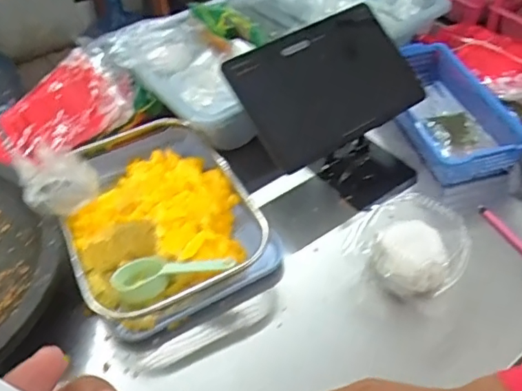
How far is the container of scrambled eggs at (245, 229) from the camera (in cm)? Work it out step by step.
Edges: (76, 283), (264, 215)
Actual span ≈ 25.8 cm
Span in the image = √((264 - 76)² + (283 - 215)²) = 200 px
Focal length ≈ 520 px
Depth = focal length × actual span / span in the image = 520 × 25.8 / 200 = 67.1 cm
